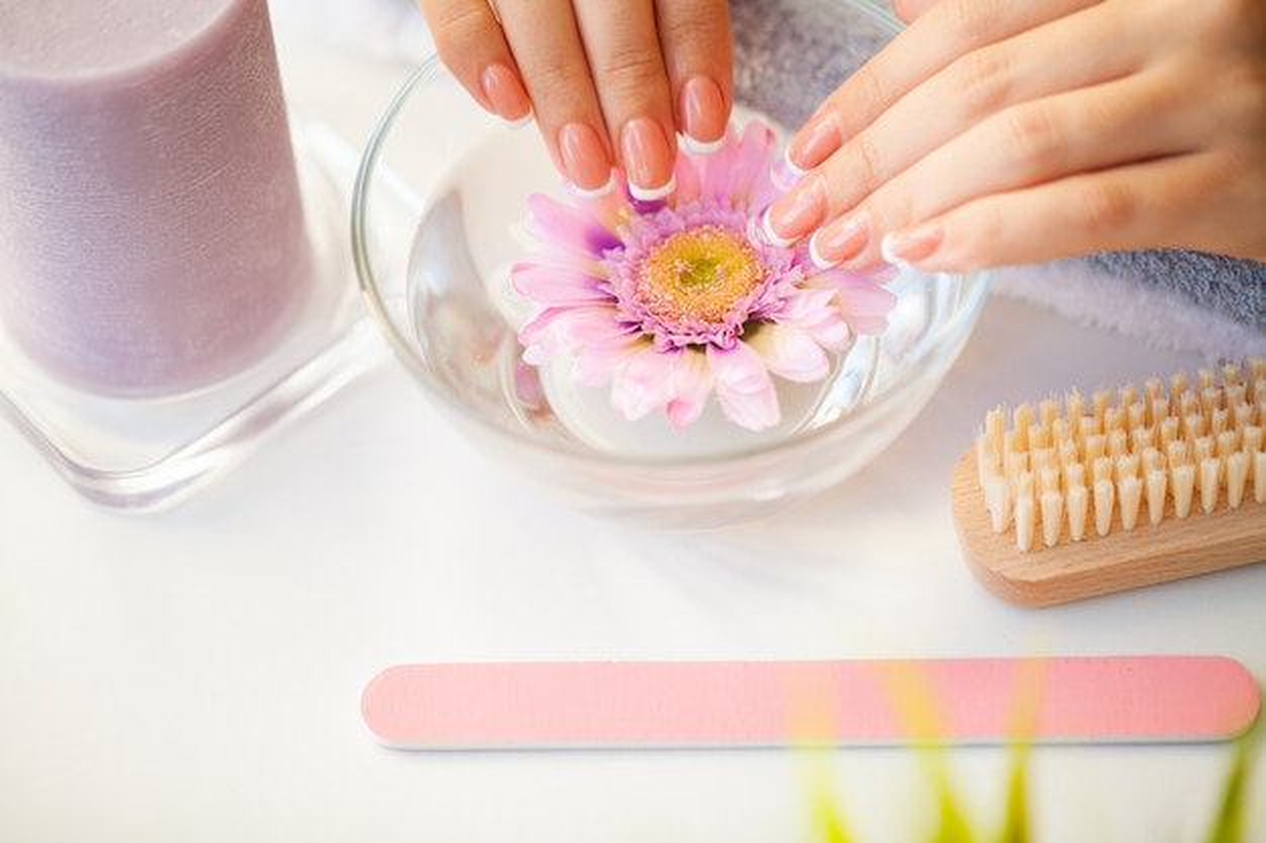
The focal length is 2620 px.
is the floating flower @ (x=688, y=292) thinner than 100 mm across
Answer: yep
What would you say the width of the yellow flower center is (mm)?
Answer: 27 mm
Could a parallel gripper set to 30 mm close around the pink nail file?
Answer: yep
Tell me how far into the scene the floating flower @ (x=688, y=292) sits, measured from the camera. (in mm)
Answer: 553 mm
